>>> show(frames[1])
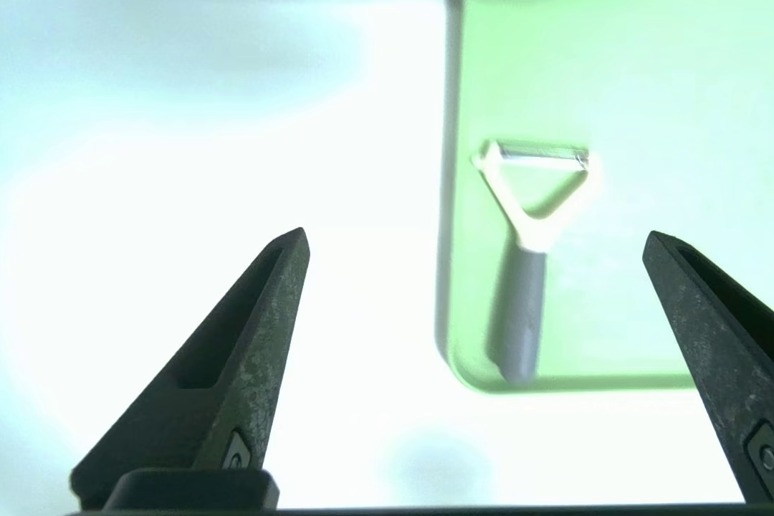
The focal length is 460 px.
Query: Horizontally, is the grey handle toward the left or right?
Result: Right.
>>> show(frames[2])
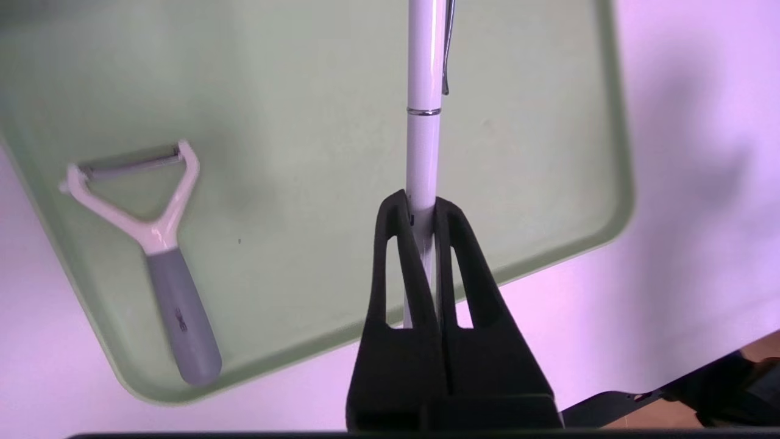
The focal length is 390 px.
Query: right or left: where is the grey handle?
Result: Left.
